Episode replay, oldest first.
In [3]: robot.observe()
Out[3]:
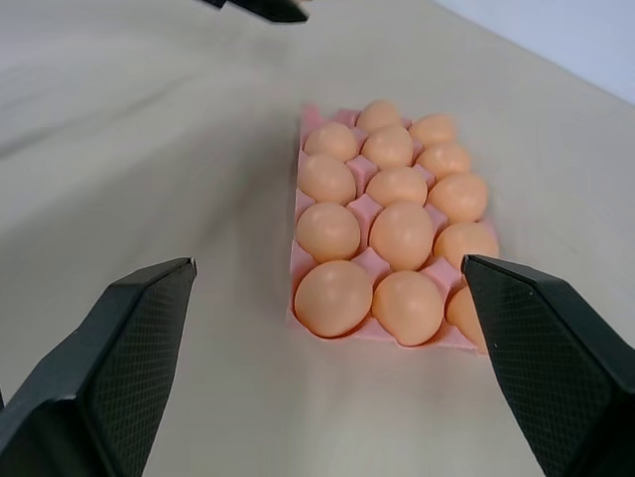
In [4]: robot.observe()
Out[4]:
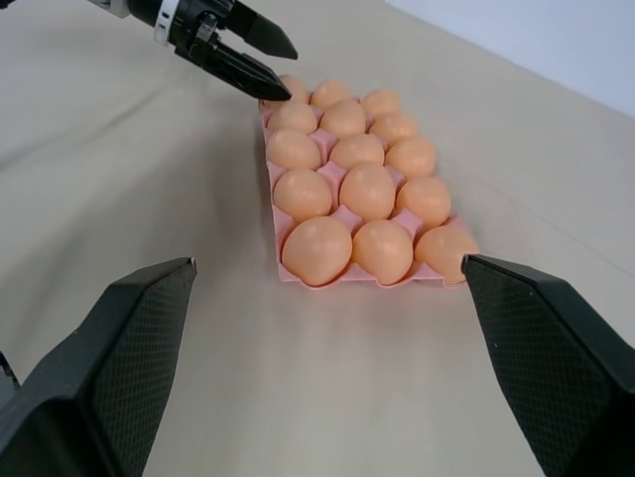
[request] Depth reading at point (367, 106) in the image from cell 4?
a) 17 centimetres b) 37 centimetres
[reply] b
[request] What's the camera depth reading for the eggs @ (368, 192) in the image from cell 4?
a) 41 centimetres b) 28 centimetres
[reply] b
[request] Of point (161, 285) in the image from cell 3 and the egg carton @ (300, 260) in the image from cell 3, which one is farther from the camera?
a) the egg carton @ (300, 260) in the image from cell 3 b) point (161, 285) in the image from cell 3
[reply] a
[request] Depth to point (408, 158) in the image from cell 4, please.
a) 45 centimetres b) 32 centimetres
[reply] b
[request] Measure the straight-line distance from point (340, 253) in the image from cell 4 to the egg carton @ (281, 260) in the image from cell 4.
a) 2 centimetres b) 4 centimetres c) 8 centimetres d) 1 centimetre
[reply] b
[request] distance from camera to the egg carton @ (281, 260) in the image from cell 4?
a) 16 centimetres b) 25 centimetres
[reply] b
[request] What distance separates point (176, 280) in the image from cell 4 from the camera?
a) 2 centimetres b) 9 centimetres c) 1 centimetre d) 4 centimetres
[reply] b
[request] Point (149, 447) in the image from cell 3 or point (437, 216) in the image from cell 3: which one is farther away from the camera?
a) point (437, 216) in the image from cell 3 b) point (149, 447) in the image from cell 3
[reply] a
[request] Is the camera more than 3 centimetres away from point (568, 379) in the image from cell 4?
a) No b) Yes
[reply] b
